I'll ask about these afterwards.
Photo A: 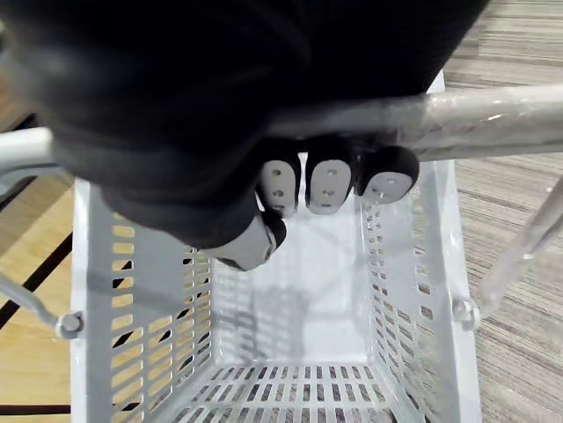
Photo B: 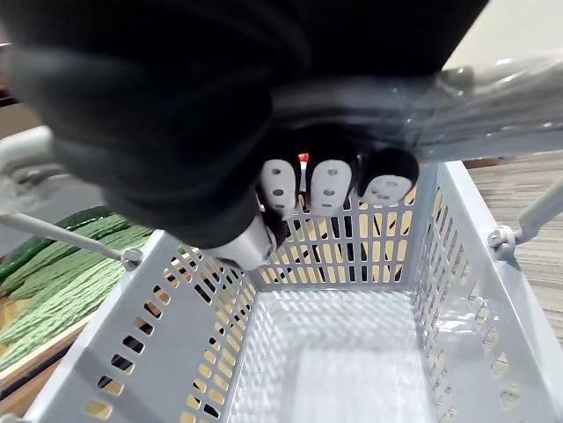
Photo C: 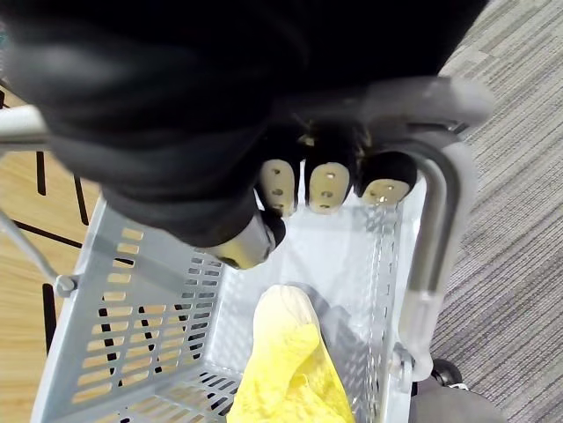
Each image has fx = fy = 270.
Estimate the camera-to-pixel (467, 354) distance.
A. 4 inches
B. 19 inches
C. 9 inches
B
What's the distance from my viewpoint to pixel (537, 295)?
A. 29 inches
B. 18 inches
B
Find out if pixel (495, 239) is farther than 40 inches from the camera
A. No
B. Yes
A
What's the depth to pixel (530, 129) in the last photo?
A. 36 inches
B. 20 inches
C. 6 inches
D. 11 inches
B
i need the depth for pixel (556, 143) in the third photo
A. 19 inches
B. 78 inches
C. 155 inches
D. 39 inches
A
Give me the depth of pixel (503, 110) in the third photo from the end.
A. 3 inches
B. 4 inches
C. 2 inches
A
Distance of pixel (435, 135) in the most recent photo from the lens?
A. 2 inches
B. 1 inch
A
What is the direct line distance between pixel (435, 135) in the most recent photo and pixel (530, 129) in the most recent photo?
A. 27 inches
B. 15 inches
A
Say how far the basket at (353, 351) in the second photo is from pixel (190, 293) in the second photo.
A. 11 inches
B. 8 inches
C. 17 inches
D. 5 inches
B
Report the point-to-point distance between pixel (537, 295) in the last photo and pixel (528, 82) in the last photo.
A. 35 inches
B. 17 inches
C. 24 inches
B
